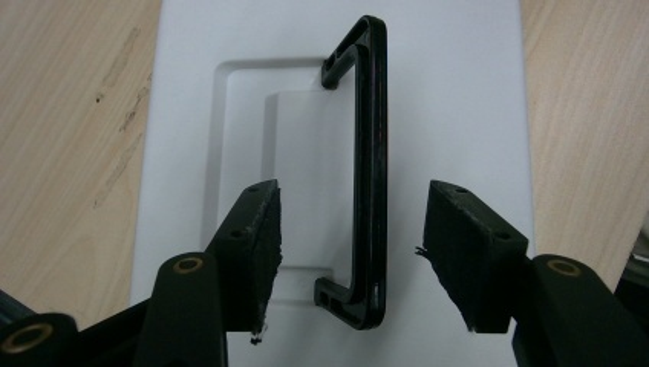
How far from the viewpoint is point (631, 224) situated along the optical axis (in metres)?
0.16

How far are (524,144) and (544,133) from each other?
35mm

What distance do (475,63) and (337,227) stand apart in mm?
99

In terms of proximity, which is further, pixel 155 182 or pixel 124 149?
pixel 124 149

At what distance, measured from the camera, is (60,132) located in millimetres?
196

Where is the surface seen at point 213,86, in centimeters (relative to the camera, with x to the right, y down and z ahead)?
(-5.4, -4.8, 16.2)

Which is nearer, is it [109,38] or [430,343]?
[430,343]

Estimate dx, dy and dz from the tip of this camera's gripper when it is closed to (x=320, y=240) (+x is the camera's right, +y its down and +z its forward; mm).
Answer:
(-11, 18, 33)

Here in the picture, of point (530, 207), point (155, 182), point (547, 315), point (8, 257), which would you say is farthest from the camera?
point (8, 257)

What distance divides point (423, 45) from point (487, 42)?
0.03 m

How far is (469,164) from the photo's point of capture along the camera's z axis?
14.7 centimetres

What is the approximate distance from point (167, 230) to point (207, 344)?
11.7 cm

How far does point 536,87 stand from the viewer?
6.82 inches

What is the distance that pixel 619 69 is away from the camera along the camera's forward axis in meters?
0.17

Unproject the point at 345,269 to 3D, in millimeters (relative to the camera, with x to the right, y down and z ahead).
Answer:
(9, 37, 143)

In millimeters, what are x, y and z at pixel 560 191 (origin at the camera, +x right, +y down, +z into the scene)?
(119, 4, 166)

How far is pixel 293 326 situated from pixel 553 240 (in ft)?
0.44

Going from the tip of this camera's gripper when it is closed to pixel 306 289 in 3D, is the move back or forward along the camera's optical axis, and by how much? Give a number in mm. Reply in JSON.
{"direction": "forward", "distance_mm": 32}

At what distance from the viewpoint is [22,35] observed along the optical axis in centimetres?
20.9

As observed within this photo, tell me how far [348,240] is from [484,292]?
0.08 meters

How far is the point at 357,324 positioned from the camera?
10.5cm

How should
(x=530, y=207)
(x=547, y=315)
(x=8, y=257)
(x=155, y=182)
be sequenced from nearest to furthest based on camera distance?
1. (x=547, y=315)
2. (x=530, y=207)
3. (x=155, y=182)
4. (x=8, y=257)

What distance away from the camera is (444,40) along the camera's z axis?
0.16 meters

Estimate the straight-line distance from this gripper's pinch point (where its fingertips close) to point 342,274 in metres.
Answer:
0.04

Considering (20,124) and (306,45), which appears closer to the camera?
(306,45)

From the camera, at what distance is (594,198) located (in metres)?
0.16

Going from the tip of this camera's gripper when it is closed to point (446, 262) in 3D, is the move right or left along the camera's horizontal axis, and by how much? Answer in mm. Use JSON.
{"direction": "right", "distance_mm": 23}
